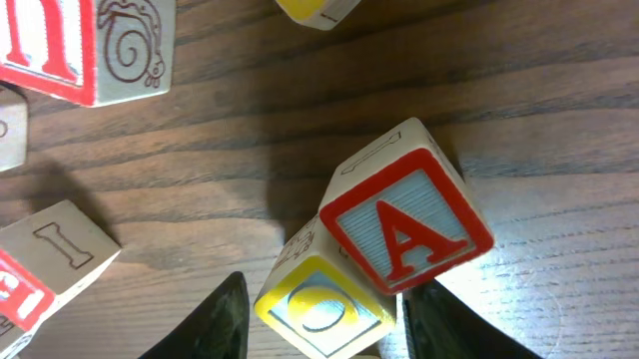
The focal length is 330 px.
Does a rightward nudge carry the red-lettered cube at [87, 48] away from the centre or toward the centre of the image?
toward the centre
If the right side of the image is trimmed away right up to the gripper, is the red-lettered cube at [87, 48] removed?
no
